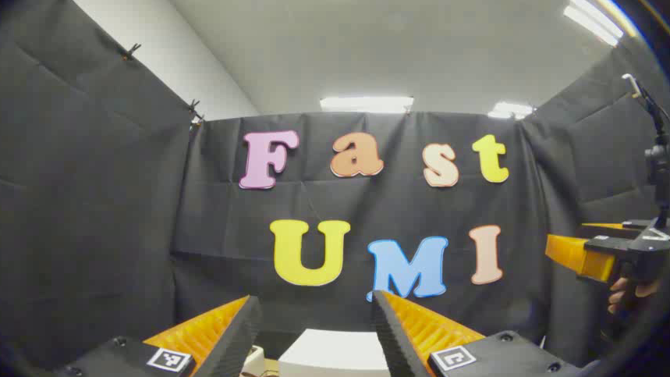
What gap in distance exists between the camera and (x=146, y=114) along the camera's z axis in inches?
34.19

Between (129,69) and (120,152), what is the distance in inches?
18.18

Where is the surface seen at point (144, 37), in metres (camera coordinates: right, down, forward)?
(-1.563, -1.451, 1.242)

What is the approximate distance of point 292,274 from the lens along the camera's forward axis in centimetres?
102.1

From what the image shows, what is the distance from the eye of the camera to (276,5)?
5.447ft

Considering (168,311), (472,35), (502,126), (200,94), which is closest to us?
(168,311)

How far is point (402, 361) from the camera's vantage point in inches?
3.24

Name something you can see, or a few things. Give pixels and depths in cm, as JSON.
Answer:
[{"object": "small white box", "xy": [251, 368], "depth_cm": 60.7}, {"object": "white microwave oven", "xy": [335, 368], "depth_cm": 50.8}]

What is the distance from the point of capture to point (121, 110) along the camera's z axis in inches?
28.47

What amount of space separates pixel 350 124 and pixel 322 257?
76.1 cm

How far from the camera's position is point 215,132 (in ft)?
4.043

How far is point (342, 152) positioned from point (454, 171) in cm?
57.5

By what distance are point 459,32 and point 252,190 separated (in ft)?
7.702

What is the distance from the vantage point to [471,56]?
75.59 inches

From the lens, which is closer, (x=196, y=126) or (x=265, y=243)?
(x=265, y=243)

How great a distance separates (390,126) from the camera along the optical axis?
1.243 meters

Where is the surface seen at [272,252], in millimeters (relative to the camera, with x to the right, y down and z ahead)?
(-271, 322, 1042)

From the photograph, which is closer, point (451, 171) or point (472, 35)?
point (451, 171)
